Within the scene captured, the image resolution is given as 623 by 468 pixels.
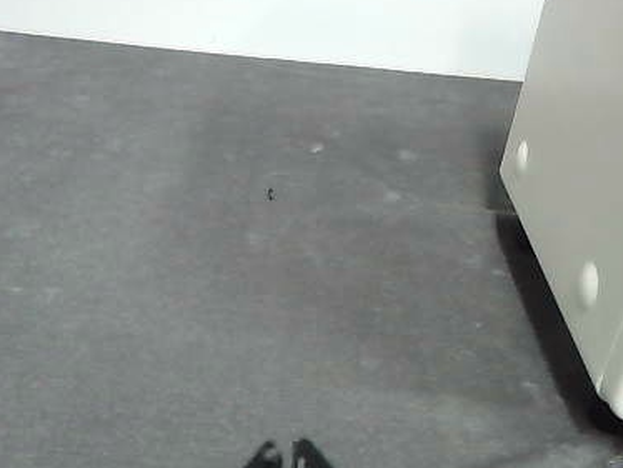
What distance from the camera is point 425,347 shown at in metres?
0.340

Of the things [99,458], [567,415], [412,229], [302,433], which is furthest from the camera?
[412,229]

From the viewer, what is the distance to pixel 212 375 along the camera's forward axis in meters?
0.308

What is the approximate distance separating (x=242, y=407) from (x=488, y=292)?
0.503 feet

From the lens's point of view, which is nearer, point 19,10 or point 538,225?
point 538,225

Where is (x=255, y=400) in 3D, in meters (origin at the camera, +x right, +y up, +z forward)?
(-0.022, -0.067, 0.298)

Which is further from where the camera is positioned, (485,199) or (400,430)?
(485,199)

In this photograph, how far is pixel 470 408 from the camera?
30.7cm

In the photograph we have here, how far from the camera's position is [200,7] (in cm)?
67.0

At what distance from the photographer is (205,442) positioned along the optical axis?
276mm

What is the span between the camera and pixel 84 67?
62.5 cm

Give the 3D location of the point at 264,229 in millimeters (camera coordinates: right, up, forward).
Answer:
(-26, 3, 421)

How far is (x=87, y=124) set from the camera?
525 millimetres

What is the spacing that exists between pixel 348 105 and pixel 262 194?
17.7 centimetres

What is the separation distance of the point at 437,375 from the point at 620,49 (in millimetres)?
147

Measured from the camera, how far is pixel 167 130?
529 millimetres

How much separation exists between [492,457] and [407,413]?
3.6cm

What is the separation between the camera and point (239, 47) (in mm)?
687

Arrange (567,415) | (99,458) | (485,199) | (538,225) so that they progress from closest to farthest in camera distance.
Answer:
(99,458), (567,415), (538,225), (485,199)

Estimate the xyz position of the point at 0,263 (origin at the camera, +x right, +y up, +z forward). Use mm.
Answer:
(-151, -15, 365)

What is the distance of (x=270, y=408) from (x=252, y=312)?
0.066 metres

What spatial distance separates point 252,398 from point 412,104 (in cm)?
37.8

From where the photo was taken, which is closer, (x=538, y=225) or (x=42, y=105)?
(x=538, y=225)
